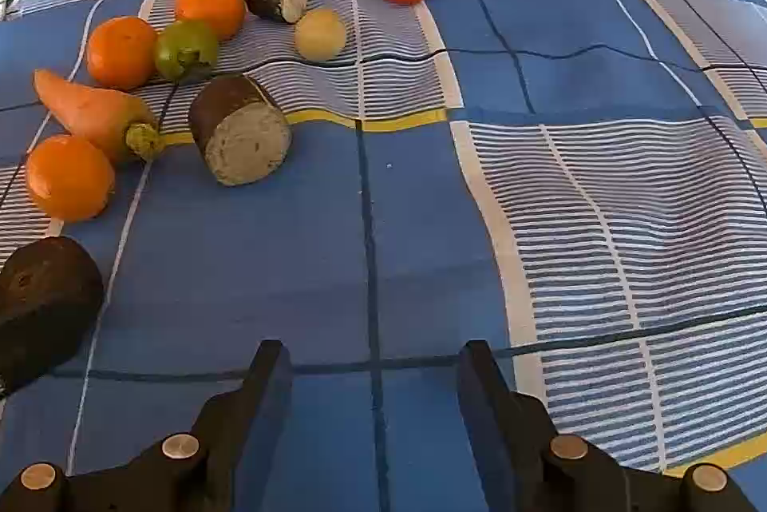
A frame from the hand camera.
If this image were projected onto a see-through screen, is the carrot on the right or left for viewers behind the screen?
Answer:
right
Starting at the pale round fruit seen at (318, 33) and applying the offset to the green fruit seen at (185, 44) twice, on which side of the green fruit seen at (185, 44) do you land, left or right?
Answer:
left
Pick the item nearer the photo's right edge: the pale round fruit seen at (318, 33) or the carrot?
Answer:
the pale round fruit
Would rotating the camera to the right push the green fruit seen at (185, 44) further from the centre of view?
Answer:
yes
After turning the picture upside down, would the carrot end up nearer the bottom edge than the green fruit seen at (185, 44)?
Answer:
no
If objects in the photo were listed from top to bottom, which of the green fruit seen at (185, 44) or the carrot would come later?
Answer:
the carrot
